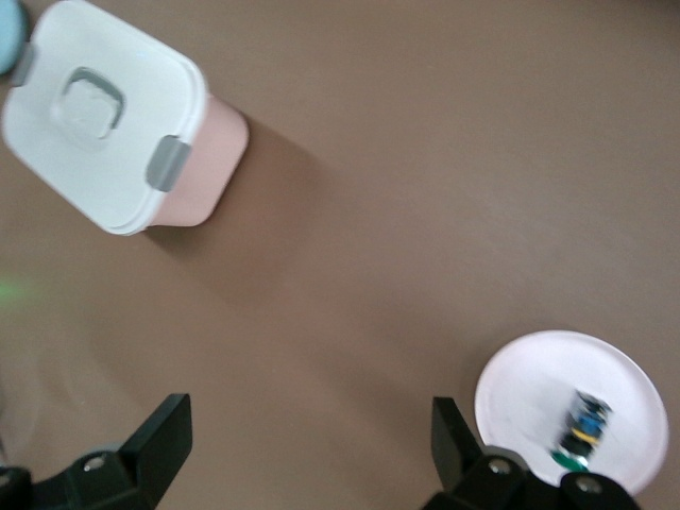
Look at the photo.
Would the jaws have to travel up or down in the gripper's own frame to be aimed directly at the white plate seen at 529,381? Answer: It's down in the gripper's frame.
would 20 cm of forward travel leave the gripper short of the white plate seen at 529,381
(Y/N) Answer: Y
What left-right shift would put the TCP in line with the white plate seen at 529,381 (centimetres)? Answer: Just about 23 cm right.
